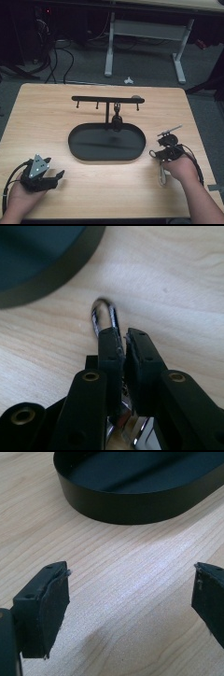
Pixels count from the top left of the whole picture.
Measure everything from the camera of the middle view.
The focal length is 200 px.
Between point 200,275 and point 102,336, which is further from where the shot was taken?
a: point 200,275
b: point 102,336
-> a: point 200,275
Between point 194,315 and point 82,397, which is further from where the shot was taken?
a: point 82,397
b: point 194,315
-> b: point 194,315
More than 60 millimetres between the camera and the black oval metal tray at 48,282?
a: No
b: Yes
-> b: Yes
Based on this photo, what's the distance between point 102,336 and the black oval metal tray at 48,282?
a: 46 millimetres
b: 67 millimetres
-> a: 46 millimetres
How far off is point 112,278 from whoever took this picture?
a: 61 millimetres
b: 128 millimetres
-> b: 128 millimetres
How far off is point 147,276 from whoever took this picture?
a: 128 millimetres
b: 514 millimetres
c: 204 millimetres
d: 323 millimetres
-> a: 128 millimetres
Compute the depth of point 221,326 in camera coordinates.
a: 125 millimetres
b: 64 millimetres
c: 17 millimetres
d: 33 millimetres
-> a: 125 millimetres
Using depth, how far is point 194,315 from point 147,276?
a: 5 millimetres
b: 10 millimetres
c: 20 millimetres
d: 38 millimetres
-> d: 38 millimetres
